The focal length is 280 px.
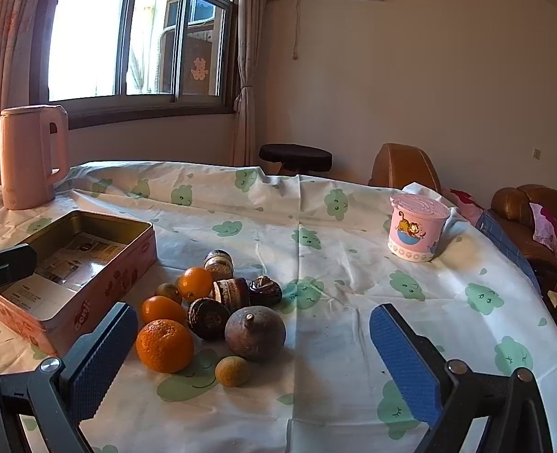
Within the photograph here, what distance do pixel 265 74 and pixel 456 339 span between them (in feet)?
8.799

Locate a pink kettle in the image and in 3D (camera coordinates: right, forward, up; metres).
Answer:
(31,155), at (-0.492, 0.386, 0.143)

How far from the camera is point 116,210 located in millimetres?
431

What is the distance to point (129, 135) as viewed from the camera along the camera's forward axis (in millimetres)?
1390

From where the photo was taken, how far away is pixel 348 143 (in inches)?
94.42

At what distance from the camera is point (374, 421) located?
6.48 inches

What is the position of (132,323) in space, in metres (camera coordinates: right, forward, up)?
(-0.058, 0.096, -0.039)

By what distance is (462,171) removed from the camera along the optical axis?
2071 millimetres

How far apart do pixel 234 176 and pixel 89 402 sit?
0.491 meters

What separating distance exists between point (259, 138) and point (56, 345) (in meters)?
2.594

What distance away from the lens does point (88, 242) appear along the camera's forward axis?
33.2 cm

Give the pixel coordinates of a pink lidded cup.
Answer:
(417, 226)

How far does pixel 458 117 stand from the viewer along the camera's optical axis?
75.98 inches

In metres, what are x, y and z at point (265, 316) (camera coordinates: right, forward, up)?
(-0.009, 0.209, -0.069)

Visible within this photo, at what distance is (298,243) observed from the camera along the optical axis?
0.414 metres

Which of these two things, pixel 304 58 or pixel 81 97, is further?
pixel 304 58

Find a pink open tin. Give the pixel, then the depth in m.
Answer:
[77,270], 0.278 m

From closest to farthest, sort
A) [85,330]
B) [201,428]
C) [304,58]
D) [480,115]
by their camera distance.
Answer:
[201,428]
[85,330]
[480,115]
[304,58]

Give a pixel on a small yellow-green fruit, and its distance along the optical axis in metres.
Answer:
(233, 371), 0.182 metres

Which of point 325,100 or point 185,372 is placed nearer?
point 185,372

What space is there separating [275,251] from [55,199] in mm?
493

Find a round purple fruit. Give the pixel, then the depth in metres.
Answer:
[255,333], 0.198 metres
